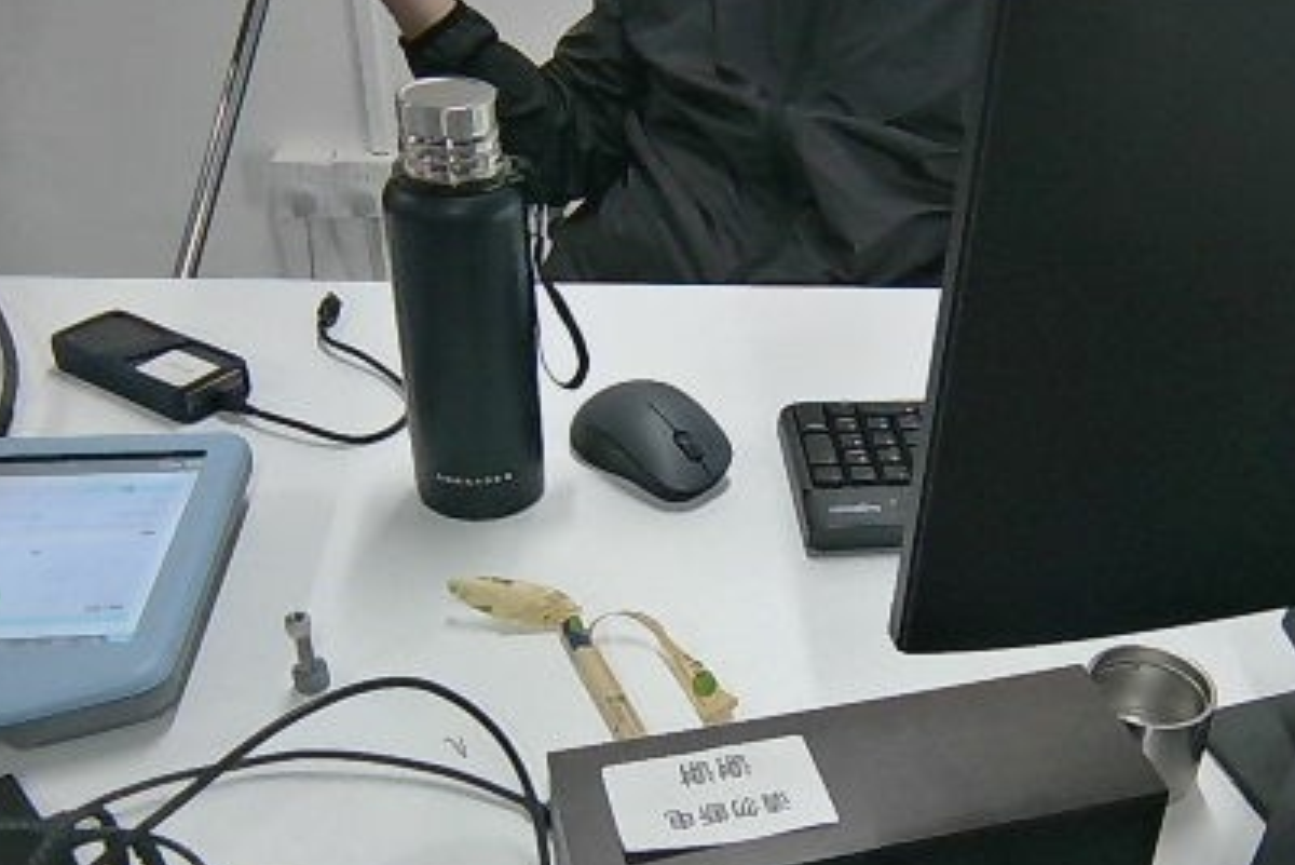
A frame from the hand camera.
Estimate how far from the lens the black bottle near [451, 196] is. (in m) Depth: 0.722 meters.
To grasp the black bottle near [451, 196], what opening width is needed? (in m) About 0.067 meters across.
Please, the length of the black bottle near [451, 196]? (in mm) 228 millimeters or so.
